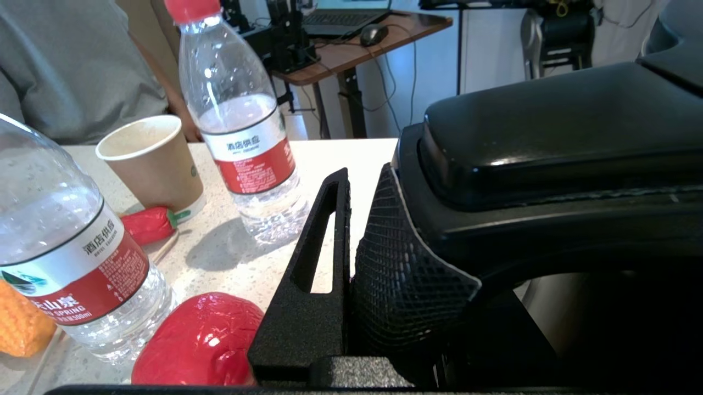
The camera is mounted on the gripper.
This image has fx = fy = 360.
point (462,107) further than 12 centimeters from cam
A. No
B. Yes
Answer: A. No
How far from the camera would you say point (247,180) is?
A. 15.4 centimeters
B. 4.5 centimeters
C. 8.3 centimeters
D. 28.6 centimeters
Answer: D. 28.6 centimeters
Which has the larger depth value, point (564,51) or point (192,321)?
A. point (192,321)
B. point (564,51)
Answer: B. point (564,51)
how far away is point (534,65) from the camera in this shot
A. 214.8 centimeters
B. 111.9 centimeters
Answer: B. 111.9 centimeters
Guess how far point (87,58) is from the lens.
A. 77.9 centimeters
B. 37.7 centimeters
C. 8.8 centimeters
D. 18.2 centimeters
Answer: A. 77.9 centimeters
